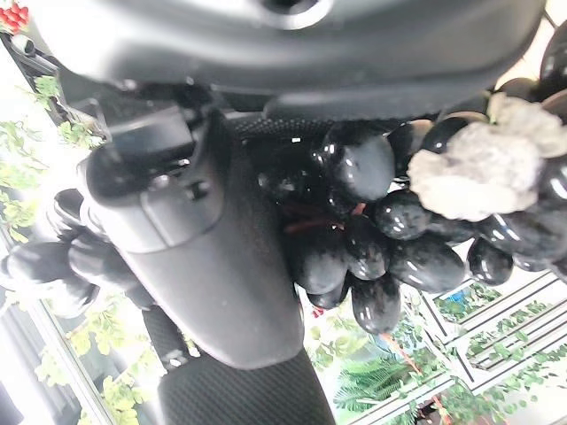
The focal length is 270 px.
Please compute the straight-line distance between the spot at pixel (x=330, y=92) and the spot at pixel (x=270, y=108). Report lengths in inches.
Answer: 0.5 in
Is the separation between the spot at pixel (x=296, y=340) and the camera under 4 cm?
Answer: no
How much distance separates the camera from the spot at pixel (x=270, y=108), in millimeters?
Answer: 59 mm
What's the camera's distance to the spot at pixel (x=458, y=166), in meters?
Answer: 0.076 m
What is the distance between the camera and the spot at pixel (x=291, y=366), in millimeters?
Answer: 110 mm
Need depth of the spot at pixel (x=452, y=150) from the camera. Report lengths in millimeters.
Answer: 78 mm
